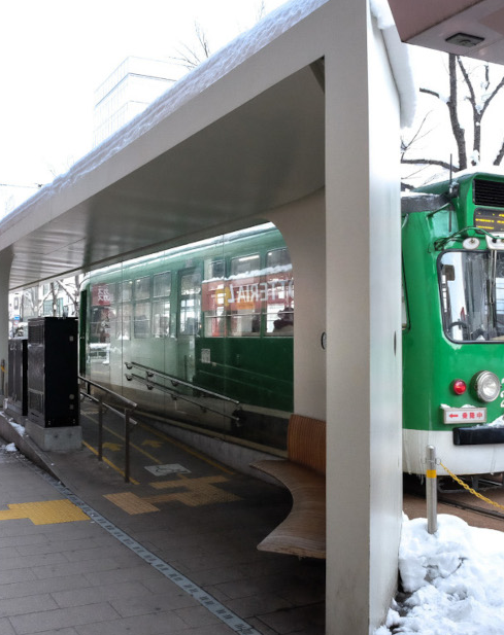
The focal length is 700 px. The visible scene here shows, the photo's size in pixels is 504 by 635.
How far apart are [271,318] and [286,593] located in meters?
4.56

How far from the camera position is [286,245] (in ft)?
28.1

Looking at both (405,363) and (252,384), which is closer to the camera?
(405,363)

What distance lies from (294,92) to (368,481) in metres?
2.40

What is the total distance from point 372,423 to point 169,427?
26.6 ft

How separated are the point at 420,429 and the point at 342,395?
3.67m

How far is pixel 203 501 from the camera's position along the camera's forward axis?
7.37m

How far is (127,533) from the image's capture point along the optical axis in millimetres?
6172

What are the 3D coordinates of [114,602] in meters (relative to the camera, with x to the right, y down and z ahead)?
(-0.90, 1.87, 4.56)

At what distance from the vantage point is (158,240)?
10.8m

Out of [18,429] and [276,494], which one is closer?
[276,494]

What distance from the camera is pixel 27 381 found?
10.9 metres

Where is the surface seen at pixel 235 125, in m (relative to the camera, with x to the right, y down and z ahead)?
(-0.12, -1.36, 4.95)

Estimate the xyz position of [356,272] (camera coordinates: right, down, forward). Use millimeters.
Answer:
(539, -235, 3643)

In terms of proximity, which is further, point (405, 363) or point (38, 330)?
point (38, 330)

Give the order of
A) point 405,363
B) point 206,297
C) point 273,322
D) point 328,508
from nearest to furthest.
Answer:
point 328,508 < point 405,363 < point 273,322 < point 206,297

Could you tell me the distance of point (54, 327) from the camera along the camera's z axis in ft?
31.8

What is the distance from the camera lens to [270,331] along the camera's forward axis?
896 cm

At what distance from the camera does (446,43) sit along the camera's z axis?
3149 mm

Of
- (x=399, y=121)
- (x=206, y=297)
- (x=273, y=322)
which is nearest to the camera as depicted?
(x=399, y=121)

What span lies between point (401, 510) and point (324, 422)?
1.67 meters

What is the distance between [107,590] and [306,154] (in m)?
3.67

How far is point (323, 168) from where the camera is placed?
249 inches
